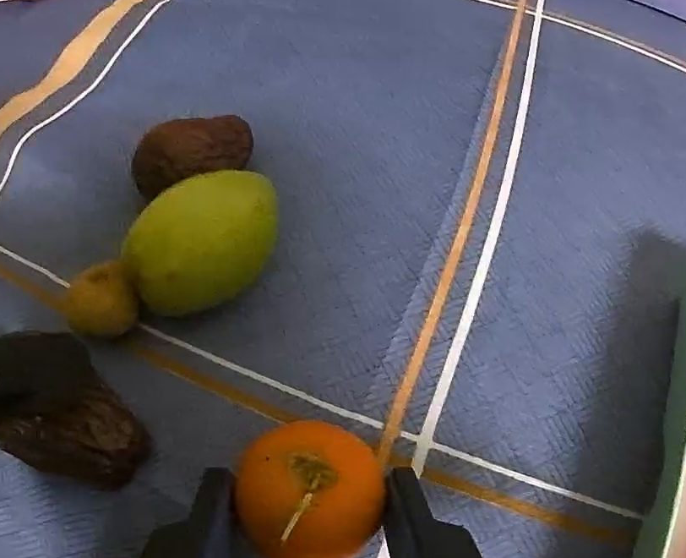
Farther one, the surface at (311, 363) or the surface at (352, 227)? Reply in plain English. Probably the surface at (352, 227).
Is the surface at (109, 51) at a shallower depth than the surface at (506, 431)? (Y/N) N.
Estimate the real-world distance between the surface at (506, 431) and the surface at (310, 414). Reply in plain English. Close to 0.054 meters.
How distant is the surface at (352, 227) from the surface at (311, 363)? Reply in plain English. Straight line: 0.047 meters.
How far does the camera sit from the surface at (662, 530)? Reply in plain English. Maybe 0.091 meters.
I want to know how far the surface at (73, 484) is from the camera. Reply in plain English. Somewhere near 0.127 meters.
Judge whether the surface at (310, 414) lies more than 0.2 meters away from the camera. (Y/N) N.
